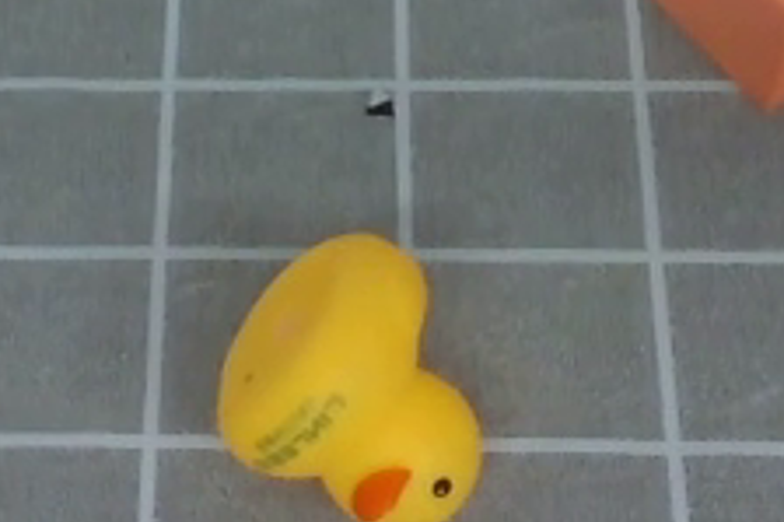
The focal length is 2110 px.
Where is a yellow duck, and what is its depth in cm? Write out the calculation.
Location: (327, 394)
Edge pixels: (247, 319), (482, 436)
Span in pixels = √((482 - 247)² + (436 - 319)²) = 263 px
Physical span ≈ 4.8 cm
Distance = focal length × physical span / span in pixels = 2110 × 4.8 / 263 = 38.5 cm
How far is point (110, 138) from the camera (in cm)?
44.5
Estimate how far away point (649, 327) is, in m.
0.414
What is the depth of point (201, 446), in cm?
40.4
